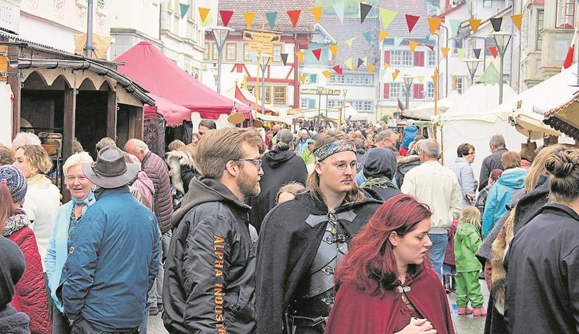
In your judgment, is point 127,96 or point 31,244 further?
point 127,96

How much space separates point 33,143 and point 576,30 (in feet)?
32.0

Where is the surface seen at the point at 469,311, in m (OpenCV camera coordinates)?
(2.03, 1.63, 10.85)

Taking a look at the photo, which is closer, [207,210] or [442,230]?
[207,210]

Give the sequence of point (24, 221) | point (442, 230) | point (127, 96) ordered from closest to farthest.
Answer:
1. point (24, 221)
2. point (442, 230)
3. point (127, 96)

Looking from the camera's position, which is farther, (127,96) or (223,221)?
(127,96)

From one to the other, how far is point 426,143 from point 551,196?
6109 mm

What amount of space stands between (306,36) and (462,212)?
66.2m

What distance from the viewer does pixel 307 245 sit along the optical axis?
15.8 feet

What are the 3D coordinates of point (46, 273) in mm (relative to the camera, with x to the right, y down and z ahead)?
(-1643, 721, 6512)

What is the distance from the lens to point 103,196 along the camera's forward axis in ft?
19.6

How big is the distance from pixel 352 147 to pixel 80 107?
9.98m

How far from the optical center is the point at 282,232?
4855 millimetres

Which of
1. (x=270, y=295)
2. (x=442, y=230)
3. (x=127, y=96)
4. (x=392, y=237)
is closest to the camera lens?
(x=392, y=237)

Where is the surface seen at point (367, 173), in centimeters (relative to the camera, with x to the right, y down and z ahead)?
(67, 5, 825)

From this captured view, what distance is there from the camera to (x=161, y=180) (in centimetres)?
1059

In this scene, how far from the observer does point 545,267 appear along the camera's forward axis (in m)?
4.45

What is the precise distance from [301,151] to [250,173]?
1801 cm

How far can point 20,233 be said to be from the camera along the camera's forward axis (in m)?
5.77

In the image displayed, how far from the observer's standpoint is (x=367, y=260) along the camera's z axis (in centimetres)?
392

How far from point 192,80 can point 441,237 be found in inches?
411

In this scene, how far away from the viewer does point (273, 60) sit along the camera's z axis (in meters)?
75.2

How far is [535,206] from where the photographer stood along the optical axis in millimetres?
5586
